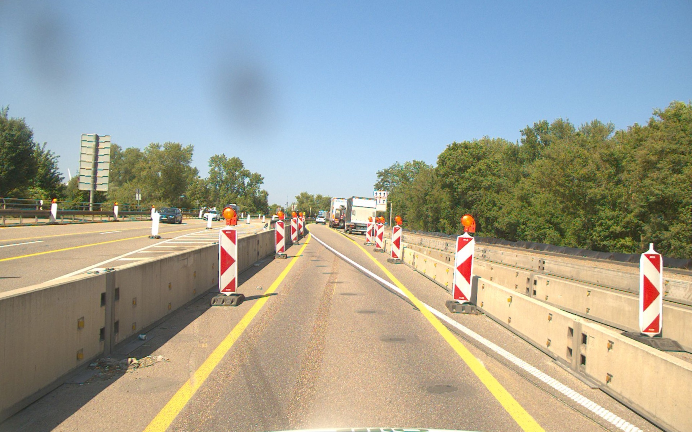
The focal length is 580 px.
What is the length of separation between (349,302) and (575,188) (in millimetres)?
31401

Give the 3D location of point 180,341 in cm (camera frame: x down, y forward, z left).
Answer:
(148, 696, 205)

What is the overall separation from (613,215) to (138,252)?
2750 cm

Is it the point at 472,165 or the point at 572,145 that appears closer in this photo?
the point at 572,145

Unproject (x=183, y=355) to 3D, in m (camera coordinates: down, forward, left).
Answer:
(1.46, 6.25, 1.81)

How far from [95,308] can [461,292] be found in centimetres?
598

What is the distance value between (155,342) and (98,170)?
54.4m

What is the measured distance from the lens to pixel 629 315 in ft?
28.7

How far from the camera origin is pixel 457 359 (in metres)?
6.13

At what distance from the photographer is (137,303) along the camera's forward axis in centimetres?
665

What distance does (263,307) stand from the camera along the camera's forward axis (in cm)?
941

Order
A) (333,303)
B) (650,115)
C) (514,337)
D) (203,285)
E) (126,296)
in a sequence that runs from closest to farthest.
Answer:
(126,296) → (514,337) → (333,303) → (203,285) → (650,115)

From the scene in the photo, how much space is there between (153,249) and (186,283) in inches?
522

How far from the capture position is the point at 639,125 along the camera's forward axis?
3518cm

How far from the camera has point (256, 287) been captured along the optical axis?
468 inches

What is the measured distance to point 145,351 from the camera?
6.37 m

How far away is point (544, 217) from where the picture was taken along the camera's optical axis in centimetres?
4710

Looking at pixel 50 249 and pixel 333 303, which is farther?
pixel 50 249

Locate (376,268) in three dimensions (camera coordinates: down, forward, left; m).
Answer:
(1.51, 16.60, -0.71)

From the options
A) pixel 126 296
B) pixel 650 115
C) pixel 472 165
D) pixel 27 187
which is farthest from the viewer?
pixel 472 165

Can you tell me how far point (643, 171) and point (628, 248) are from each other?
16.2ft

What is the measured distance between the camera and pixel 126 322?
21.3 ft
